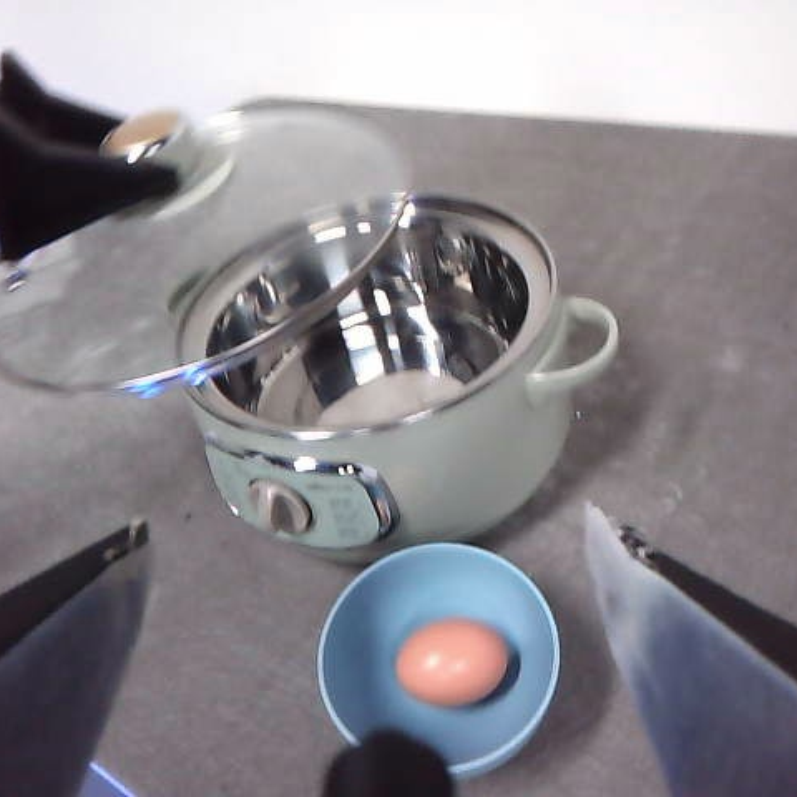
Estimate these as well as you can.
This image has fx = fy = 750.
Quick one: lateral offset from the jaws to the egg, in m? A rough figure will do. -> 0.04 right
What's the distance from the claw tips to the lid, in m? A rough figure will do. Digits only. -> 0.35
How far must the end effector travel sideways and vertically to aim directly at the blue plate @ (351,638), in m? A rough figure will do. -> 0.01 left, then 0.19 down
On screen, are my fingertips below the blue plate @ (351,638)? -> no
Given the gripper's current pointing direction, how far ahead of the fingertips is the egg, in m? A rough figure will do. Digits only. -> 0.19
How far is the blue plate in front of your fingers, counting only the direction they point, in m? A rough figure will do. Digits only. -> 0.21
